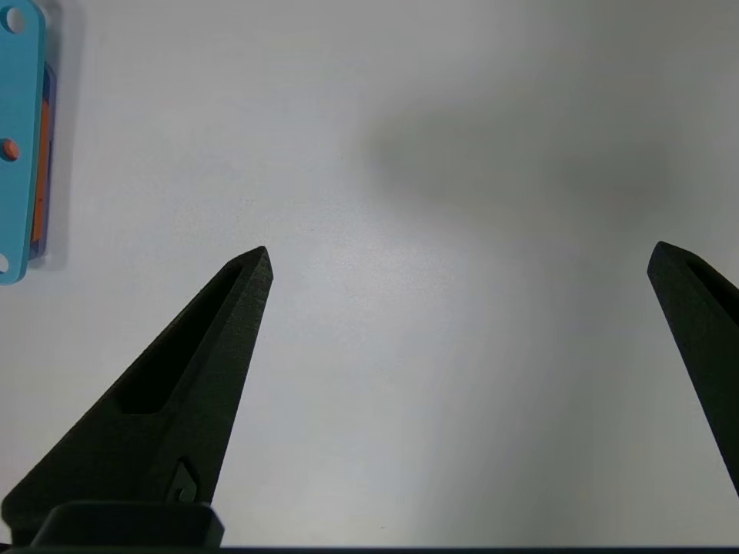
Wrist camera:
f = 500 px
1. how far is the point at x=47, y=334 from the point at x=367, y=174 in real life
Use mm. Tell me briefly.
The Euclidean distance from the point at x=367, y=174 to the point at x=47, y=334 measures 172 mm.
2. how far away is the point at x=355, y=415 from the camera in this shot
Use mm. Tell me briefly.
From the lens, the point at x=355, y=415 is about 245 mm away.
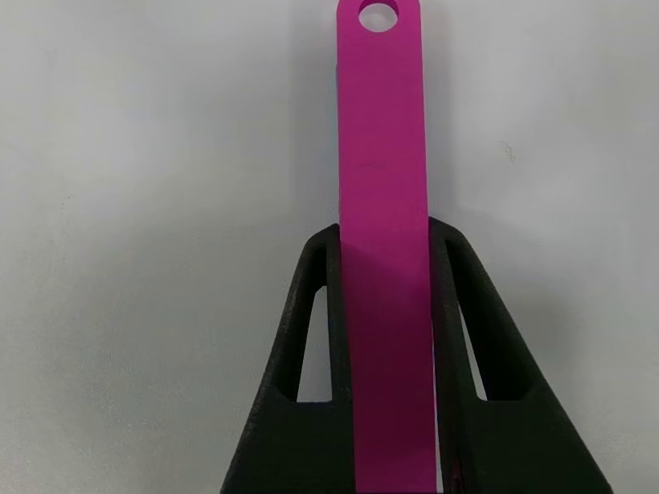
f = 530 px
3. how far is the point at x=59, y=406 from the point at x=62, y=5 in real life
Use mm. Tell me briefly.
The Euclidean distance from the point at x=62, y=5 to the point at x=59, y=406 measures 102 mm.
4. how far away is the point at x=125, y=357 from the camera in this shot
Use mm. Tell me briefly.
From the lens, the point at x=125, y=357 is about 125 mm away.
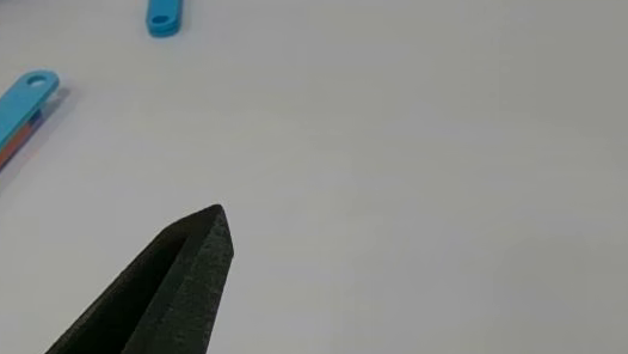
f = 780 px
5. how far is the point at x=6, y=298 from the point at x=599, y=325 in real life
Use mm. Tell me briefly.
The Euclidean distance from the point at x=599, y=325 to the point at x=6, y=298 measures 229 mm.
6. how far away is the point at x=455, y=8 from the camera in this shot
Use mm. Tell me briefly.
From the lens, the point at x=455, y=8 is about 490 mm away.
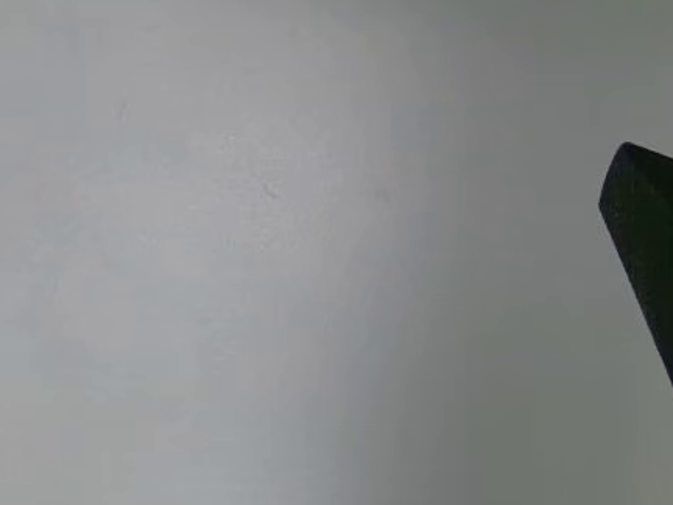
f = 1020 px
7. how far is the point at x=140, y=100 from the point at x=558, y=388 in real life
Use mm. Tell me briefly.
The Euclidean distance from the point at x=558, y=388 to the point at x=140, y=100 measures 134 mm.
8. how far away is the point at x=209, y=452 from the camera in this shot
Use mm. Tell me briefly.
From the lens, the point at x=209, y=452 is about 294 mm away.
